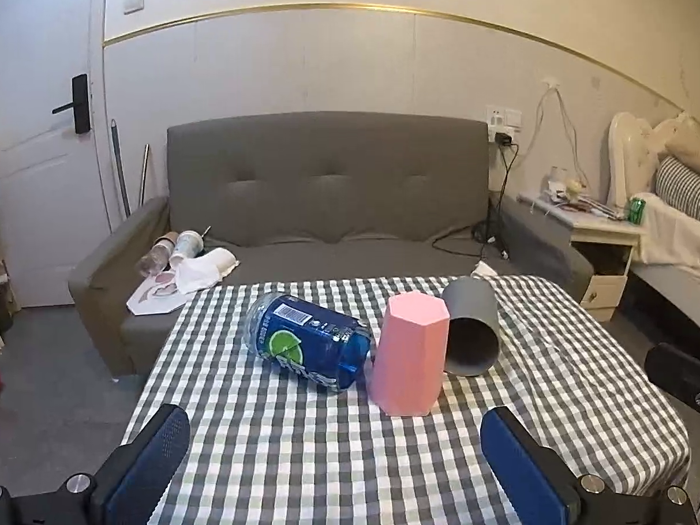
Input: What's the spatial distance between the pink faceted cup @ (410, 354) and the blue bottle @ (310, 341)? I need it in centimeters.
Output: 8.7 cm
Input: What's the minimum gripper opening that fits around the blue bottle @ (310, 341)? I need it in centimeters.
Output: 6.6 cm
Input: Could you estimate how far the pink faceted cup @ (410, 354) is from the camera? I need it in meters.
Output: 0.271 m
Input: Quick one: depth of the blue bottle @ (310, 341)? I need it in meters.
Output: 0.307 m
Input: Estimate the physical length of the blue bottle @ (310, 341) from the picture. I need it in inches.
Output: 4.7 in
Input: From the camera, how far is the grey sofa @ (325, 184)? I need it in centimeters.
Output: 114.4 cm
